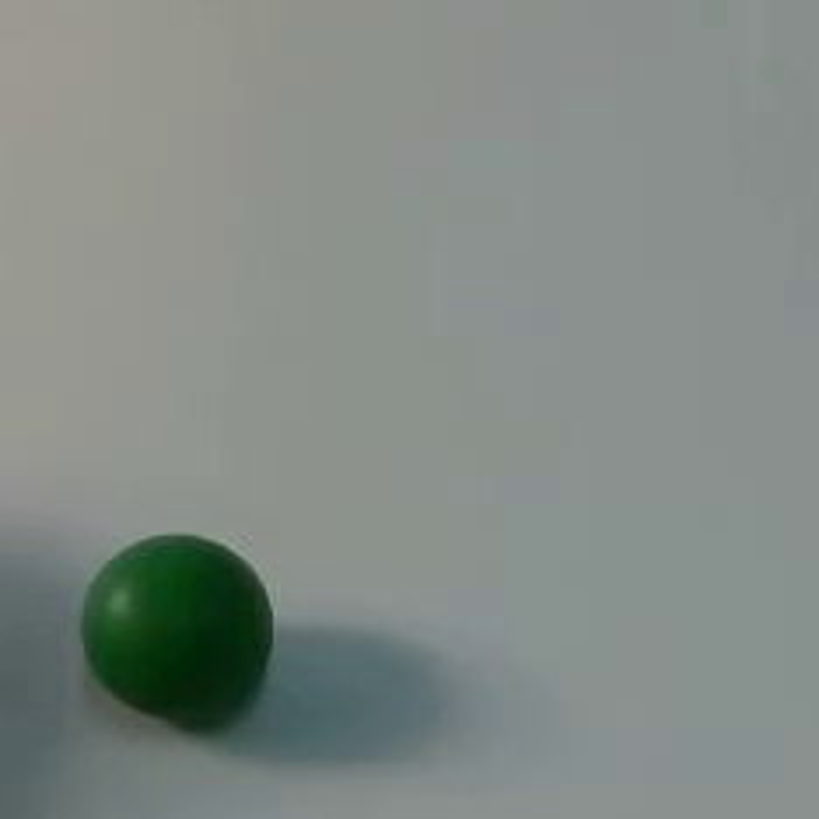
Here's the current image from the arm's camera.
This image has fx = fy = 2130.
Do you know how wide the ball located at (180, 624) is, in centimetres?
4.4 centimetres
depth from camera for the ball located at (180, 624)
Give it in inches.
18.7 inches
